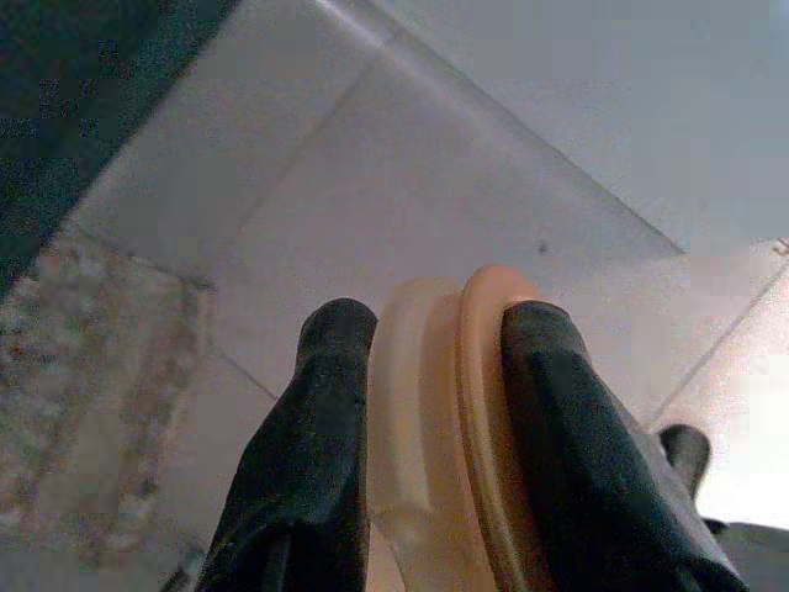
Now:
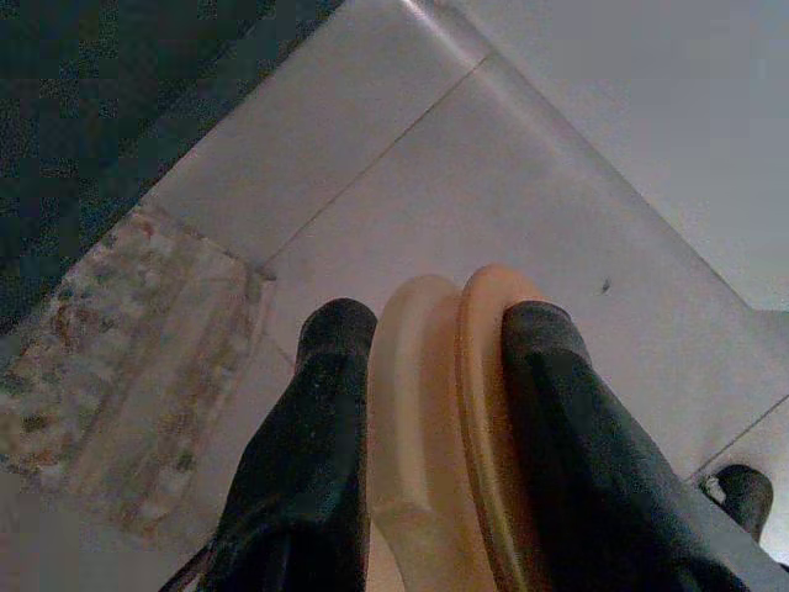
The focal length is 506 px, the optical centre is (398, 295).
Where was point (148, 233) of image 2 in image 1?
[73, 259]
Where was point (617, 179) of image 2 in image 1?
[539, 142]
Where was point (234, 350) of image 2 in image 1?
[181, 367]
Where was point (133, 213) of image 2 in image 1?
[55, 241]
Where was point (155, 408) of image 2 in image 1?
[108, 436]
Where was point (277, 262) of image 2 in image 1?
[212, 269]
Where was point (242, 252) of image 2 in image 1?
[175, 265]
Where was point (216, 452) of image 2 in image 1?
[178, 470]
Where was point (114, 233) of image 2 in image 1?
[37, 264]
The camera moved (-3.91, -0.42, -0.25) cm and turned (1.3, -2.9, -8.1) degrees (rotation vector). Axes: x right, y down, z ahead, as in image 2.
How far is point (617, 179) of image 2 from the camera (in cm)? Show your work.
Match in image 1: (539, 142)
Lens distortion: small
With the camera's turn undone = (539, 142) rotated by (-1.3, 2.9, 8.1) degrees = (586, 175)
Parallax in x = 586 - 617 = -31 px
Pixels from centre = 586 - 398 = 188 px
Depth = (focal length · move right - pixels from centre · move ahead) / parallax = (506 · (-3.91) - 188 · (-0.25)) / (-31) = (-1978.46 - (-47)) / (-31) = -1931.46 / (-31) = 62.3 cm
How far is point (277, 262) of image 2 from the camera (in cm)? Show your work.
Match in image 1: (212, 269)
Lens distortion: small
With the camera's turn undone = (212, 269) rotated by (-1.3, 2.9, 8.1) degrees = (245, 257)
Parallax in x = 245 - 277 = -32 px
Pixels from centre = 245 - 398 = -153 px
Depth = (focal length · move right - pixels from centre · move ahead) / parallax = (506 · (-3.91) - (-153) · (-0.25)) / (-32) = (-1978.46 - 38.25) / (-32) = -2016.71 / (-32) = 63.0 cm
